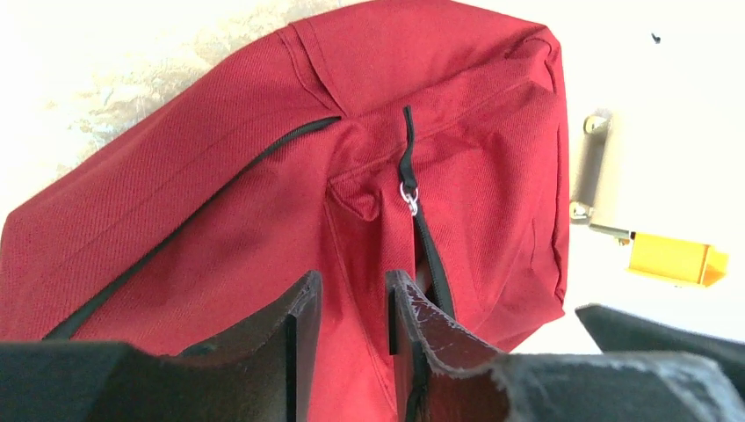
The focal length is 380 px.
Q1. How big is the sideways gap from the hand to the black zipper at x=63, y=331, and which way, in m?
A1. 0.103 m to the left

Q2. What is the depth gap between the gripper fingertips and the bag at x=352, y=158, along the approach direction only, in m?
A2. 0.073 m

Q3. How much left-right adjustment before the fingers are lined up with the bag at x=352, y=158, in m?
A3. 0.005 m to the left

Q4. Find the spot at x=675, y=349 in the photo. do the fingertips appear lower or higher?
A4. higher

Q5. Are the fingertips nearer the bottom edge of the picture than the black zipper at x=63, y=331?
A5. no

